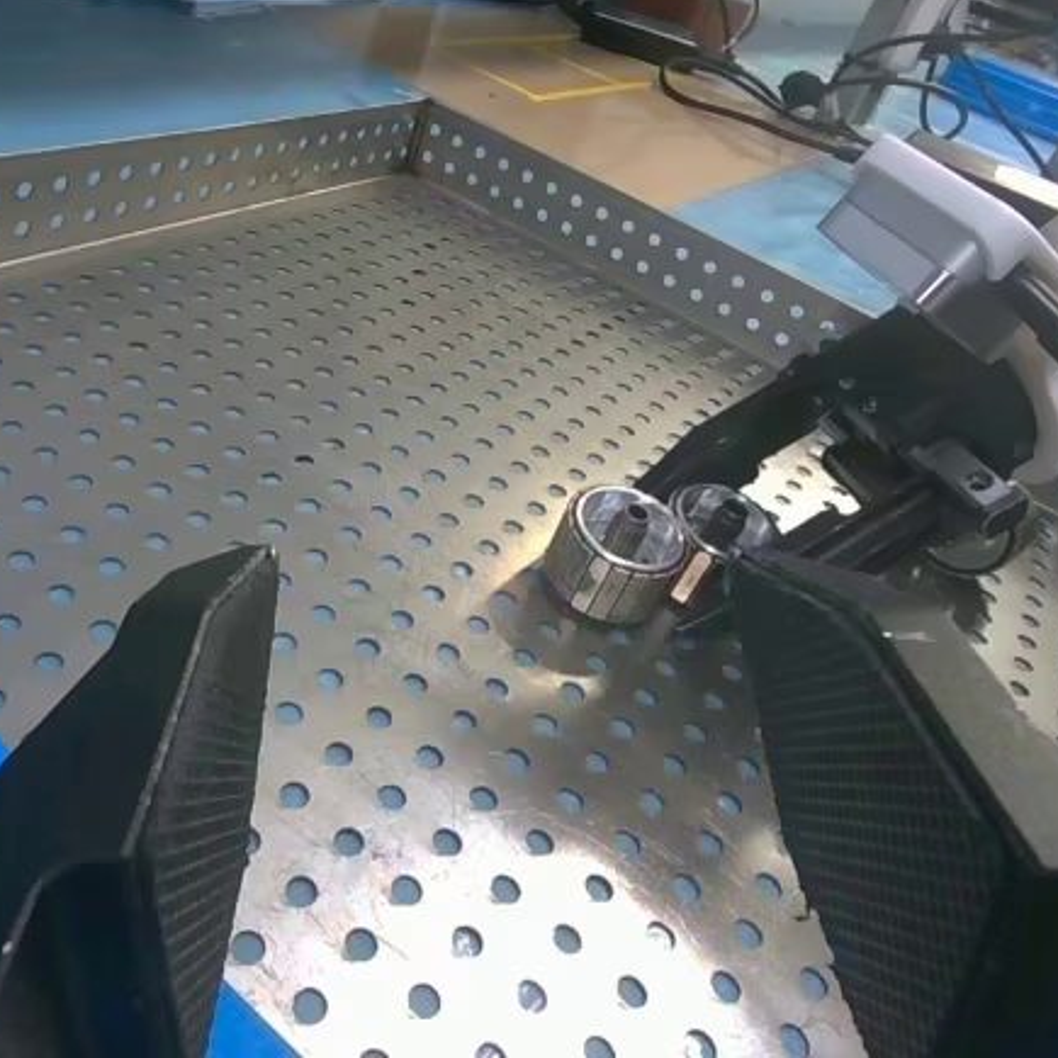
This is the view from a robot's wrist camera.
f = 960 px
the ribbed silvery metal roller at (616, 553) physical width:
3.1 cm
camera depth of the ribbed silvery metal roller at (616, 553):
26.9 cm
